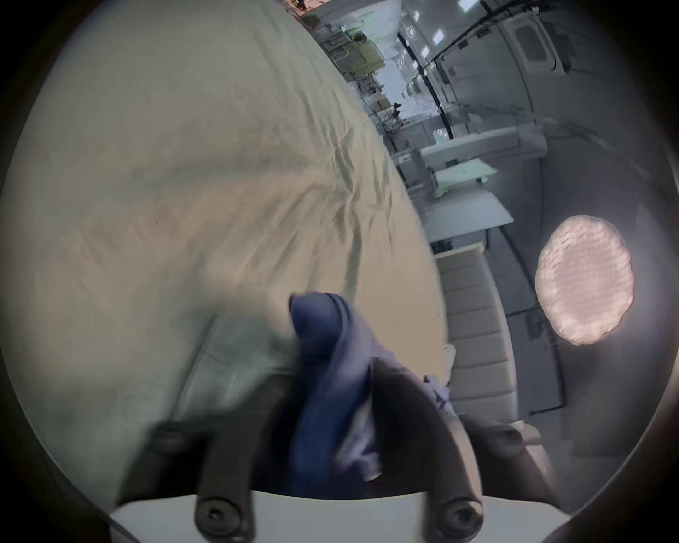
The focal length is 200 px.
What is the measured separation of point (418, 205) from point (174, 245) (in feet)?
14.15

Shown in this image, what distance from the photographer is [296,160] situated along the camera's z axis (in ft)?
0.65

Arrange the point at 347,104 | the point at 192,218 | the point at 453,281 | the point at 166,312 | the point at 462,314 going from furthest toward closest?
the point at 453,281 > the point at 462,314 > the point at 347,104 > the point at 192,218 > the point at 166,312

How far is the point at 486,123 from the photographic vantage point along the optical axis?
408.9cm

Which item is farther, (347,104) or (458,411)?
(458,411)

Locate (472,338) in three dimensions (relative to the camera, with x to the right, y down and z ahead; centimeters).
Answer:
(68.8, 34.4, 86.4)

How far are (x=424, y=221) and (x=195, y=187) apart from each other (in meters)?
3.69

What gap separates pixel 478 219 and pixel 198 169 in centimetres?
344.4

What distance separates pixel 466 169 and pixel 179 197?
15.912 feet

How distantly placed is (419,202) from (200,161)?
14.405ft

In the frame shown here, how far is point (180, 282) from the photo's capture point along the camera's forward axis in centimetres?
8.4

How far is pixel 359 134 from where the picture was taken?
1.581 ft

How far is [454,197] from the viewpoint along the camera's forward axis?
3.34 meters

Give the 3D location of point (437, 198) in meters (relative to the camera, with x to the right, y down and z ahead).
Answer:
(1.995, -1.520, 3.635)

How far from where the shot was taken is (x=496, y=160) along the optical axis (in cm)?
414.8

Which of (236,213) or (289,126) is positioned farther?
(289,126)

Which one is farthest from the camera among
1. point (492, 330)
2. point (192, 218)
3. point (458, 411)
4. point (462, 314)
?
point (462, 314)

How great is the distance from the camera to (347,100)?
510 millimetres

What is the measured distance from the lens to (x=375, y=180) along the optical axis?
0.47 meters

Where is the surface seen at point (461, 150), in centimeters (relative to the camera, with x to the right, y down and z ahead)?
(340.5, -343.8, 430.7)

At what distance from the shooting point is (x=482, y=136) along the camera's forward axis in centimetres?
386.5

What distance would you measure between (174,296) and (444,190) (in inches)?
168.78

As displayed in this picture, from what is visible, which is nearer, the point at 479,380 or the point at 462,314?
the point at 479,380
